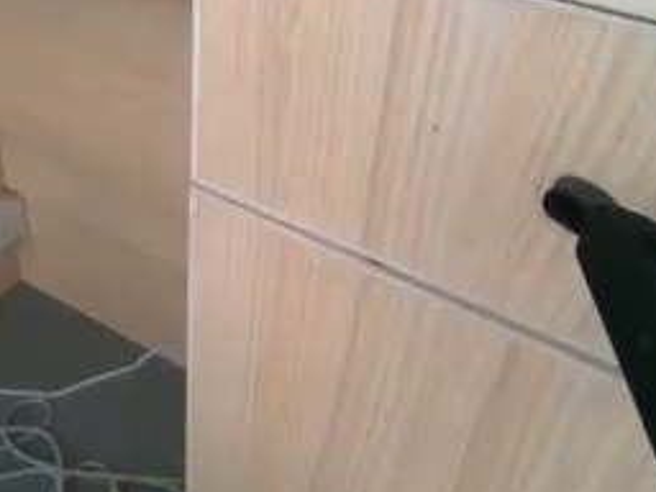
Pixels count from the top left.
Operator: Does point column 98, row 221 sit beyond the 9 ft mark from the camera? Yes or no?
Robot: no
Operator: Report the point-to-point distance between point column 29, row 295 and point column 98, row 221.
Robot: Around 0.8 ft.
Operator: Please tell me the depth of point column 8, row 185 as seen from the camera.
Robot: 4.4 ft.
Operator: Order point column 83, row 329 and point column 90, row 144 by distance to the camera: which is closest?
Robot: Going with point column 90, row 144.
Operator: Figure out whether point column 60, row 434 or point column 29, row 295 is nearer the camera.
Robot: Point column 60, row 434, I think.
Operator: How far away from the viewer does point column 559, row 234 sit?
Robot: Maybe 1.1 ft.
